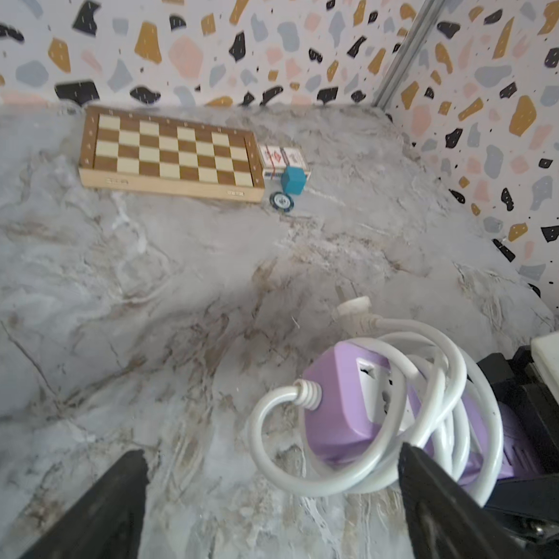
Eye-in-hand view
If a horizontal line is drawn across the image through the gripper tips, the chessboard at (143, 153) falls above it.
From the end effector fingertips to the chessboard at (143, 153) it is 17.0 inches.
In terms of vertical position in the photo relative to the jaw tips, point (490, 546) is further down.
